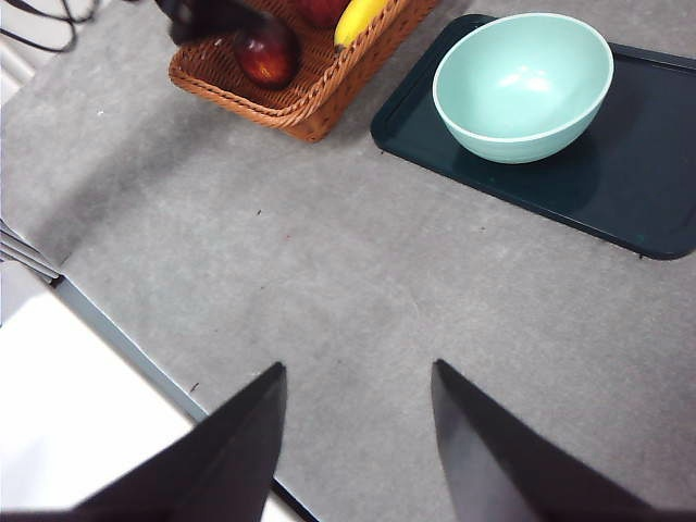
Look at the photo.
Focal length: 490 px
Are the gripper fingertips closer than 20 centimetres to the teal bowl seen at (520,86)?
no
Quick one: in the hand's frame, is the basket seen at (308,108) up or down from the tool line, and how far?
4.3 centimetres up
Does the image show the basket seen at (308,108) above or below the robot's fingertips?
above
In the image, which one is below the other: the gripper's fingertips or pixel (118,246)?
the gripper's fingertips
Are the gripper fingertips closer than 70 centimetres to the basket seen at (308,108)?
yes
